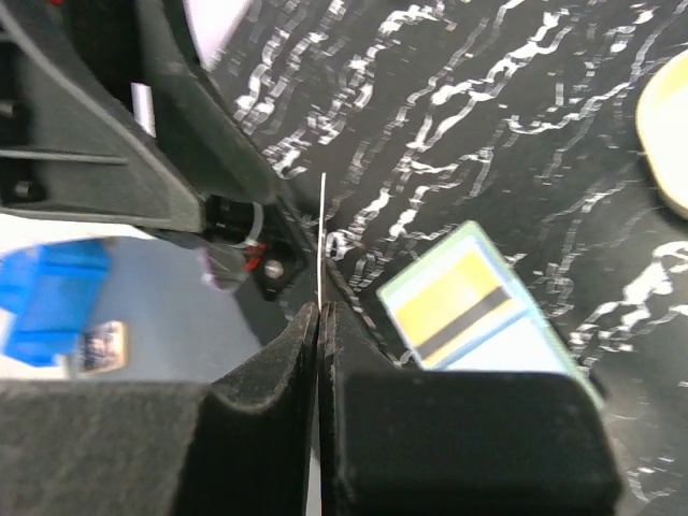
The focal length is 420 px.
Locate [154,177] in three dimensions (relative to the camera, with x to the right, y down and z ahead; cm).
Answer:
(-7.0, -3.1, 15.5)

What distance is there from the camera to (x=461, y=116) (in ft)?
1.173

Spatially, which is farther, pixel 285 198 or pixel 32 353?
pixel 32 353

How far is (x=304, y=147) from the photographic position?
47.0 centimetres

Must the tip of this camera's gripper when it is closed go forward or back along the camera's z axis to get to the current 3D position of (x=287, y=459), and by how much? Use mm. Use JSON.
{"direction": "back", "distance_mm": 80}

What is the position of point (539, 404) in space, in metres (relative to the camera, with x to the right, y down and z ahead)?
(0.015, 0.011, 0.033)

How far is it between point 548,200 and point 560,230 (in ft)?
0.080

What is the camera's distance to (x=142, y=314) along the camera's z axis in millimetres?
644

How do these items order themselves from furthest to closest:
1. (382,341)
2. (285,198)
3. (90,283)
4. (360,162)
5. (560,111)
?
(90,283)
(285,198)
(360,162)
(382,341)
(560,111)

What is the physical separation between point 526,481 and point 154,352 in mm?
659

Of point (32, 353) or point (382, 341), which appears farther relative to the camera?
point (32, 353)

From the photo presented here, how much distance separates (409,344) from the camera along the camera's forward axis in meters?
0.346

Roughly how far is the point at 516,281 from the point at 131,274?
599 millimetres

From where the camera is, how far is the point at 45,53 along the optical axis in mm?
140

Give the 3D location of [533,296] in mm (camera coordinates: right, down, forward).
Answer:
(137, 25, 305)

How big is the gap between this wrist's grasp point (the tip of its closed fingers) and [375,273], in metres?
0.245

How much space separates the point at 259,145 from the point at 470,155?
0.274 m

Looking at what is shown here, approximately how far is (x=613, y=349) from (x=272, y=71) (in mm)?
467

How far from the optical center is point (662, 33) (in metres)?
0.277

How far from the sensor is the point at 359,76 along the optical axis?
43.4cm

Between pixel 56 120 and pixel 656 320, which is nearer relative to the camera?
pixel 56 120

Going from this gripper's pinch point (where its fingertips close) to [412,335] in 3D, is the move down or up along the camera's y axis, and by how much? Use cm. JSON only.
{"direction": "down", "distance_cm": 4.3}

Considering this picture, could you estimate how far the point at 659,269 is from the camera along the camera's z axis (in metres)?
0.262

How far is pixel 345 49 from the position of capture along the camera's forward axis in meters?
0.450

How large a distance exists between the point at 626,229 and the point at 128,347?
668 millimetres

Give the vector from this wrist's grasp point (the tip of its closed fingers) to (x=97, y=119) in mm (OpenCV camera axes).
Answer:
(-82, -68, 3)

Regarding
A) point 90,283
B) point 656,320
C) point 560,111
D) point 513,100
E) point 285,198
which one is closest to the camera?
point 656,320
